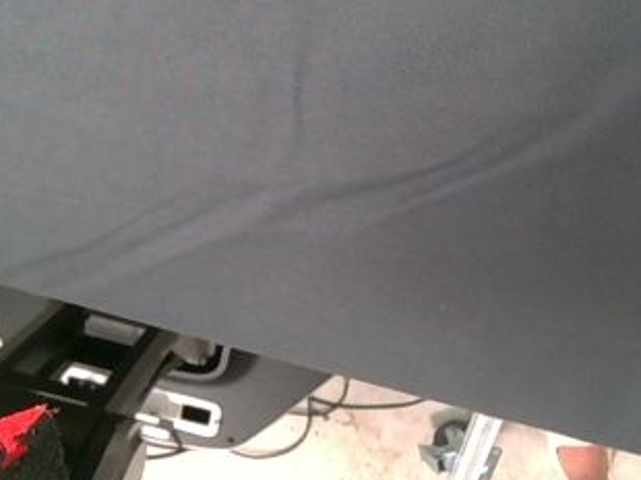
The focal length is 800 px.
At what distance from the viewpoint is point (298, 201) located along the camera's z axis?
0.805ft

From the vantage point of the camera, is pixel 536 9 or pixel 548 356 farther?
pixel 548 356

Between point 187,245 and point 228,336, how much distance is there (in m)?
0.037

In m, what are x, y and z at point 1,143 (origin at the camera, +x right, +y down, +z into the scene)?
(-0.096, -0.029, 0.248)

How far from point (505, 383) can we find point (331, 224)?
8.3 cm

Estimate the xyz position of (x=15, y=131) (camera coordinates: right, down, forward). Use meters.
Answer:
(-0.091, -0.033, 0.245)

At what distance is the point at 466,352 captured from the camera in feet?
0.870

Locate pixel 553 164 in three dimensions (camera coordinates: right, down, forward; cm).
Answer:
(6.8, -2.2, 22.8)

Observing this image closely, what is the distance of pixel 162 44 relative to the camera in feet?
0.741

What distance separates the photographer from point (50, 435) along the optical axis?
9.7cm

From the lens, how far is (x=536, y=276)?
0.247 meters

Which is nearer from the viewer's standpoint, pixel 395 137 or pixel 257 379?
pixel 395 137

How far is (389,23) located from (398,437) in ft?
4.537

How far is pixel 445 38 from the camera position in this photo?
0.214 metres

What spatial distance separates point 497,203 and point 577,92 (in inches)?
1.60

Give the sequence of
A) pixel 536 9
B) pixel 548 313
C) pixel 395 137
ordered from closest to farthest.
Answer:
pixel 536 9 → pixel 395 137 → pixel 548 313

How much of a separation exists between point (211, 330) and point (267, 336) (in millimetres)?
19

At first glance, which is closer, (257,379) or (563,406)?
(563,406)

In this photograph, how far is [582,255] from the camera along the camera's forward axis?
241mm

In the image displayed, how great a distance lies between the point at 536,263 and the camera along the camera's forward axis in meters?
0.245

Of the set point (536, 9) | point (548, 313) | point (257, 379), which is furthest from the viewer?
point (257, 379)

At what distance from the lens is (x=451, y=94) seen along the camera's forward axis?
222mm
